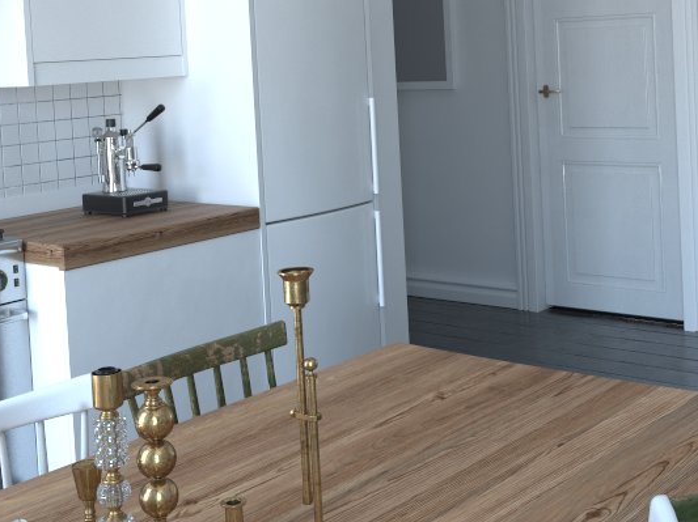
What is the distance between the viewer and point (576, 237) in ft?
19.0

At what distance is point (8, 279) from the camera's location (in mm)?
3451

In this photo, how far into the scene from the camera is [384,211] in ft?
14.9

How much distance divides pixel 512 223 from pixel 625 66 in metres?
1.03

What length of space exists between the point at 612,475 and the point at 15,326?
7.02 feet

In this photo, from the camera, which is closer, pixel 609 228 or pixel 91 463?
pixel 91 463

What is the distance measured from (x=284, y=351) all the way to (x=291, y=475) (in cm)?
212

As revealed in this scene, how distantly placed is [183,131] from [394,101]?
0.89m

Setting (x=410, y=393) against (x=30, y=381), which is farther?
(x=30, y=381)

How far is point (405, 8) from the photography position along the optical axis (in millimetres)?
6151

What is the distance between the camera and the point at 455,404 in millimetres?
2264

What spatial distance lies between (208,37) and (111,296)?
3.28ft

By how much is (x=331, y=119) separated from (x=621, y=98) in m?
1.95

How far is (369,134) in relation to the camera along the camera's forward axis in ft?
14.2

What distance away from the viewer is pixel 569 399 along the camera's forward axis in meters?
2.25

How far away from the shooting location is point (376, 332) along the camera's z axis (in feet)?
14.6

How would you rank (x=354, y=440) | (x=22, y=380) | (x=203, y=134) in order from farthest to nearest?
(x=203, y=134) > (x=22, y=380) > (x=354, y=440)

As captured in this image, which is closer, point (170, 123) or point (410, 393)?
point (410, 393)

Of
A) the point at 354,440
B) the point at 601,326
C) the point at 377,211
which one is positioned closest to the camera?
the point at 354,440

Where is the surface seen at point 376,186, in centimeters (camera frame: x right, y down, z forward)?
(10, -28, 432)

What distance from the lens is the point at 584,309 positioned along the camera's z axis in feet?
19.9

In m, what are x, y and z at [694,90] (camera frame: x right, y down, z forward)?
(1.58, -0.77, 5.15)

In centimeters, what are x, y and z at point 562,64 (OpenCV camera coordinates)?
(107, -98, 567)
